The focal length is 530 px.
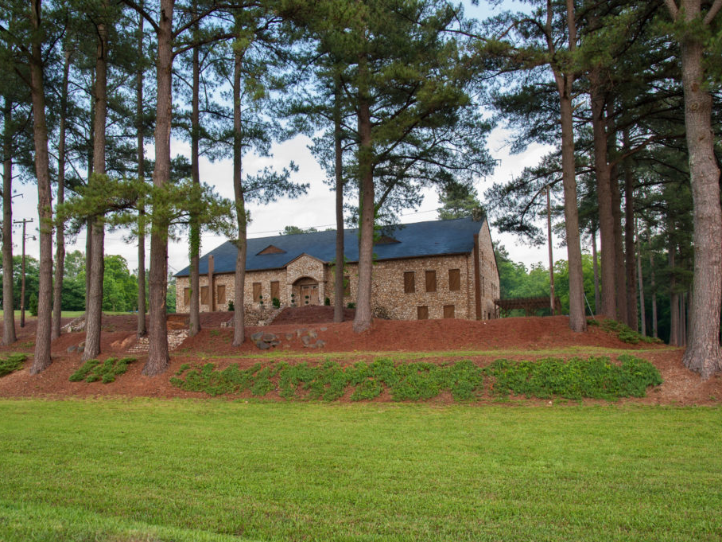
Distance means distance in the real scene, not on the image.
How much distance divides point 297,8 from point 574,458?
11.4 metres

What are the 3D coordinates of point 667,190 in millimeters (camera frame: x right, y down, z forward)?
(19479, -5107, 34019)

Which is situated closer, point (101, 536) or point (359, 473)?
point (101, 536)

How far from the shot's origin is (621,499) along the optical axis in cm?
435

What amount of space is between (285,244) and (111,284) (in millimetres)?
28710

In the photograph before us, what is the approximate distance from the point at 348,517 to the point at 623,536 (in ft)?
6.21

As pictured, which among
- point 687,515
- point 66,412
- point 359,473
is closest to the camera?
point 687,515

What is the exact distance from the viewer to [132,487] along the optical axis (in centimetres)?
469

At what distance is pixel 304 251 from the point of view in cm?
3345

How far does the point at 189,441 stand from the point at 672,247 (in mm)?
35372

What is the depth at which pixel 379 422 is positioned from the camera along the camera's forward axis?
8.69 metres

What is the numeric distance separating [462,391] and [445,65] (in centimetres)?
950

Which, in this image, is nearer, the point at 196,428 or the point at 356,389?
the point at 196,428

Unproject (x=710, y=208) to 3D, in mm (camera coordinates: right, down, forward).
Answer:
(6773, -1203, 10389)

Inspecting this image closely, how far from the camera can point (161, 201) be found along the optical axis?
1179cm

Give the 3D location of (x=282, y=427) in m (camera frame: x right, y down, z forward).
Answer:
(-1.22, 2.43, 8.21)

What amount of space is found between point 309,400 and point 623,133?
1940 centimetres

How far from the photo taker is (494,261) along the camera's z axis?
33677 millimetres

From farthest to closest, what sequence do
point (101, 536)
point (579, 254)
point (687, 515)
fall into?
1. point (579, 254)
2. point (687, 515)
3. point (101, 536)

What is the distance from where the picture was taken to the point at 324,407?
10622mm

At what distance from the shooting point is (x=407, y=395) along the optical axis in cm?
1104

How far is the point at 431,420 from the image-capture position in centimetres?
872

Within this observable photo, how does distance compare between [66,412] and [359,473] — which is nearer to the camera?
[359,473]
